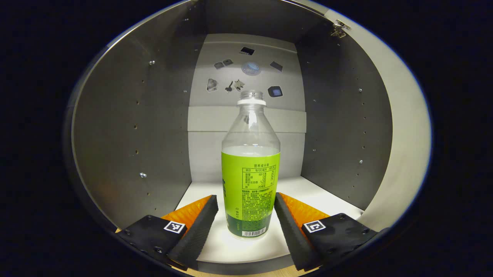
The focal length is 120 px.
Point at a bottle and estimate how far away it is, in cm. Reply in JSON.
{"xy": [250, 153], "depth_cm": 9.7}
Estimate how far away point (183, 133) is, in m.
0.283
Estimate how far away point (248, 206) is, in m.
0.099
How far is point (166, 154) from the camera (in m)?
0.189
